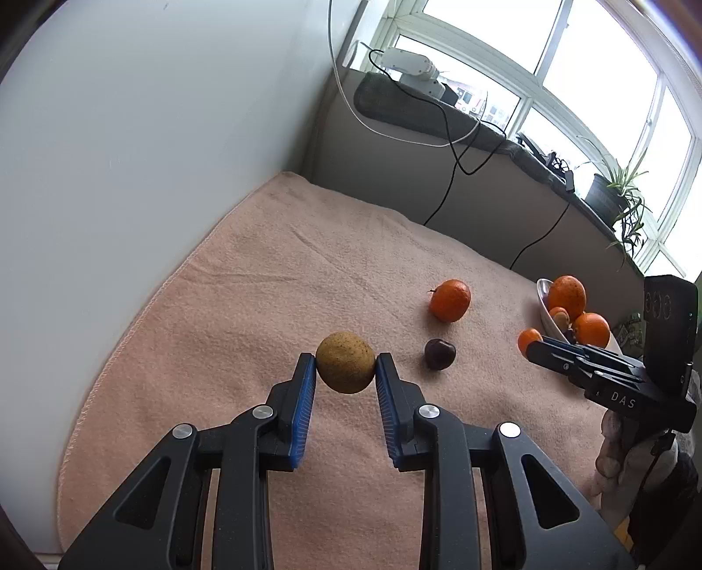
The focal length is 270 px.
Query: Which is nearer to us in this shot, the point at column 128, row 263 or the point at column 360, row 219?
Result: The point at column 128, row 263.
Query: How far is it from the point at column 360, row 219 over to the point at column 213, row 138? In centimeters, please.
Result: 20.7 cm.
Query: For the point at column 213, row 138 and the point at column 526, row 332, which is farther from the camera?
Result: The point at column 526, row 332.
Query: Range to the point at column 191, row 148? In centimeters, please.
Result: 13.0 cm.
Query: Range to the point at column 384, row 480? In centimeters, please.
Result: 12.2 cm.
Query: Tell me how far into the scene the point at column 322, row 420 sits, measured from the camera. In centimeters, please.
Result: 13.9 cm.
